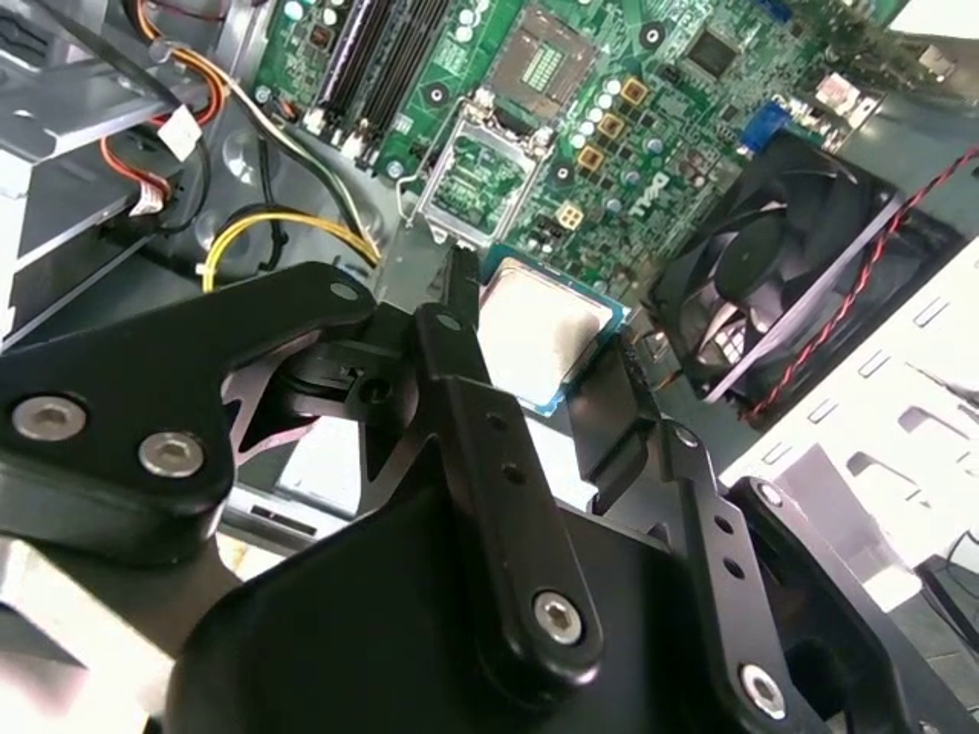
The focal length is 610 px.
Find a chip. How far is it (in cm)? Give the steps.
Position in the image: (712, 54)
Endpoints: (694, 41), (729, 67)
Span in pixels = √((729 − 694)² + (67 − 41)²) = 44 px
Real span ≈ 2.1 cm
Depth = focal length × real span ÷ span in pixels = 610 × 2.1 ÷ 44 = 29.1 cm
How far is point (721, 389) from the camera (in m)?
0.215
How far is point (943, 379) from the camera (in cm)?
39.5
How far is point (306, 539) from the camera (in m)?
0.244
